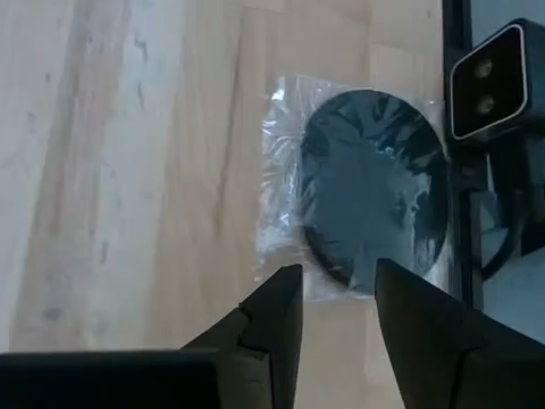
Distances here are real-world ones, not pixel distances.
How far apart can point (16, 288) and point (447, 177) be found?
19.2 centimetres

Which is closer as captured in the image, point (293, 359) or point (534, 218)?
point (293, 359)

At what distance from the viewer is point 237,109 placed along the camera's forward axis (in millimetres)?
172

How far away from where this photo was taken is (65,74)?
0.16 meters

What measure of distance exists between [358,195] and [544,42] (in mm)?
100

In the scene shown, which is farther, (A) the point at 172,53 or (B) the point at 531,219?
(A) the point at 172,53

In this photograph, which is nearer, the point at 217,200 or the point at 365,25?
the point at 217,200

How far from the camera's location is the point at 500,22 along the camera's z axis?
8.30 inches

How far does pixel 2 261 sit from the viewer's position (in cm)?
14.6

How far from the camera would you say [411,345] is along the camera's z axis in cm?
7.7

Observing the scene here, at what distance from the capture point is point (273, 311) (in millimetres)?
73

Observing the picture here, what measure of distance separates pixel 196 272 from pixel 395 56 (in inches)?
5.91

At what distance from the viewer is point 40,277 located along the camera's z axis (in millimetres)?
147

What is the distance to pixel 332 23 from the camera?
19.0cm

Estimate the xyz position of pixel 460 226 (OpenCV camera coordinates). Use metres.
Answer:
(0.095, 0.011, 0.178)

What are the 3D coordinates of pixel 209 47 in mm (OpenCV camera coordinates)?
(-29, -74, 176)

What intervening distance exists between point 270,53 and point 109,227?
10.9cm

